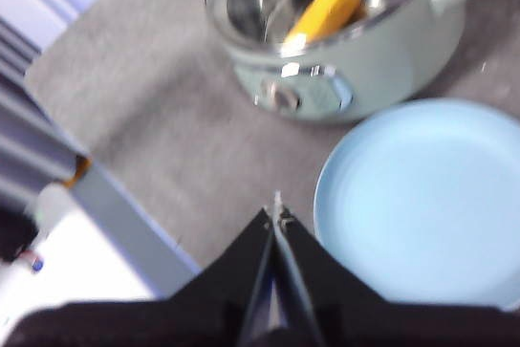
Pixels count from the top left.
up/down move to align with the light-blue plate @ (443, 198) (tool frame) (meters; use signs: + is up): -0.12
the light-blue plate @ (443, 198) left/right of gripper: right
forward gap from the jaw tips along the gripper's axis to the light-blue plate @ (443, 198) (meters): 0.22
